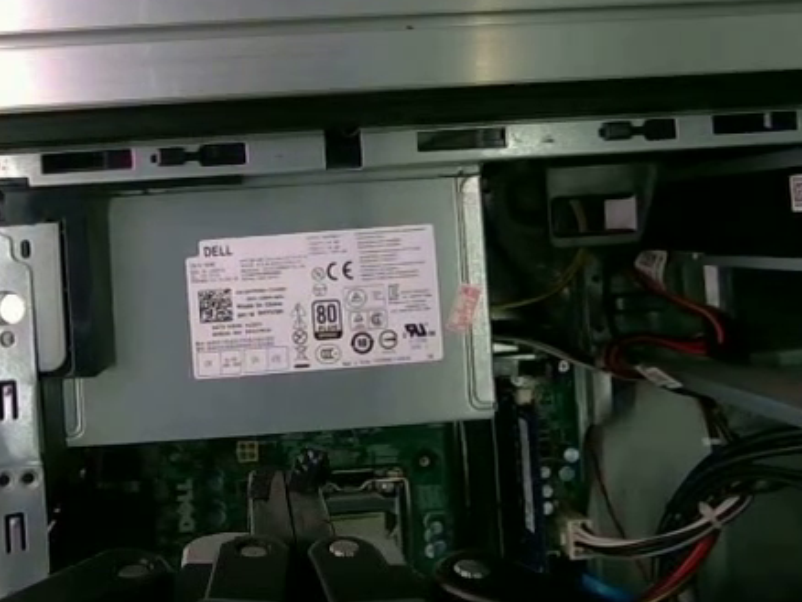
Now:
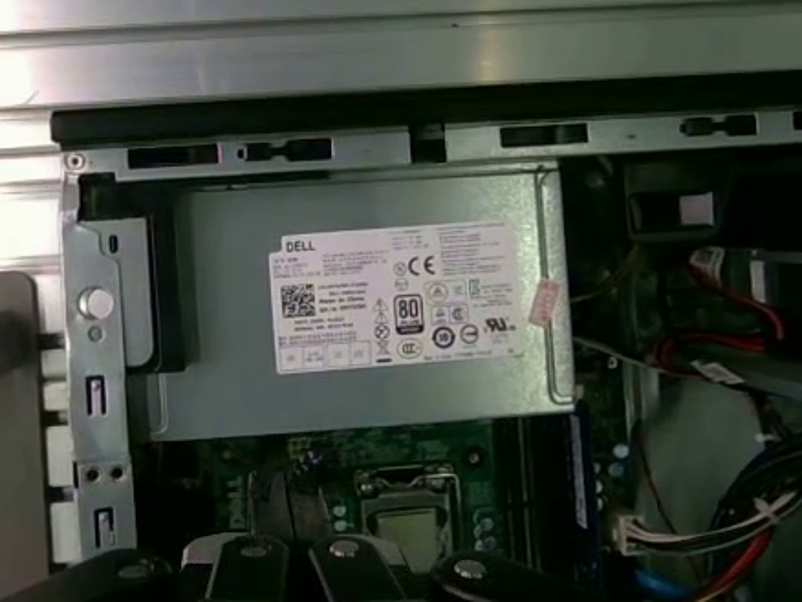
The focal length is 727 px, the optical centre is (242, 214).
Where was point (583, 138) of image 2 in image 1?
[501, 142]
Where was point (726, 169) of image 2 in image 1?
[646, 173]
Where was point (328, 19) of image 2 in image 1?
[281, 21]
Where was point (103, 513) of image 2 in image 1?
[14, 518]
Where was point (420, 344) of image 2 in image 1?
[338, 350]
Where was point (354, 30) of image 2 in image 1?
[307, 32]
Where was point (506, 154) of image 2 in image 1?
[423, 159]
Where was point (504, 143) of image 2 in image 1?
[421, 147]
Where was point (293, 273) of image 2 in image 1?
[211, 278]
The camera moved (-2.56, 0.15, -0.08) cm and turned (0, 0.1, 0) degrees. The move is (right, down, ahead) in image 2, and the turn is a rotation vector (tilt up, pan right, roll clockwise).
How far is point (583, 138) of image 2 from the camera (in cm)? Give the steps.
In image 1: (501, 142)
Lens distortion: small
With the camera's turn undone = (501, 142) rotated by (0, -0.1, 0) degrees = (500, 142)
Shift in x = 500 - 583 = -83 px
Pixels from centre = 500 - 242 = 258 px
Depth = (focal length × move right - pixels from centre × move ahead) / shift = (727 × (-2.56) - 258 × (-0.08)) / (-83) = (-1861.12 - (-20.64)) / (-83) = -1840.48 / (-83) = 22.2 cm
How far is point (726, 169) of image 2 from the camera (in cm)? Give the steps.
In image 1: (646, 173)
Lens distortion: small
With the camera's turn undone = (646, 173) rotated by (0, -0.1, 0) degrees = (644, 173)
Shift in x = 644 - 726 = -82 px
Pixels from centre = 644 - 242 = 402 px
Depth = (focal length × move right - pixels from centre × move ahead) / shift = (727 × (-2.56) - 402 × (-0.08)) / (-82) = (-1861.12 - (-32.16)) / (-82) = -1828.96 / (-82) = 22.3 cm
